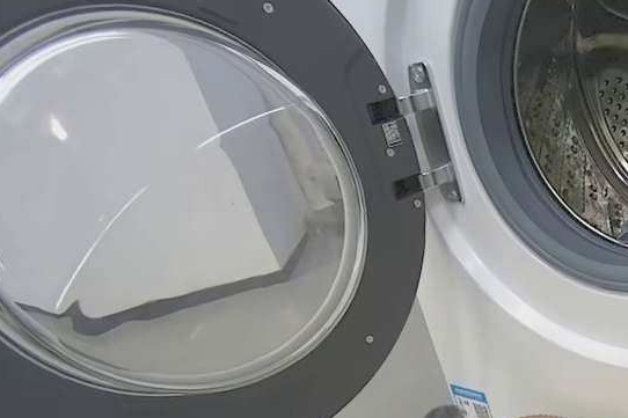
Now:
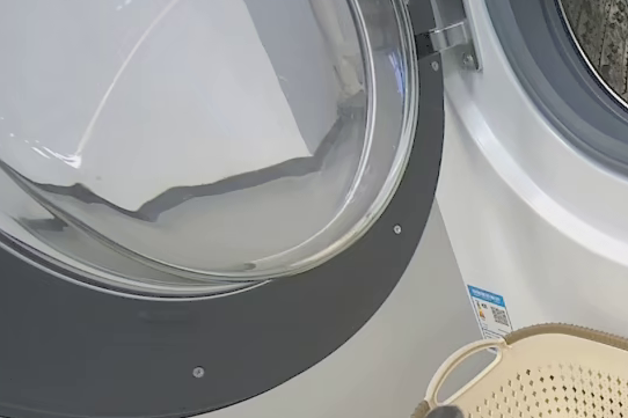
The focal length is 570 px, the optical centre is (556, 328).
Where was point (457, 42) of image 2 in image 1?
[442, 180]
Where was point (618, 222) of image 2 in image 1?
[589, 324]
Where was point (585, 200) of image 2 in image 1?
[559, 306]
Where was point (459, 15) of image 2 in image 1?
[444, 159]
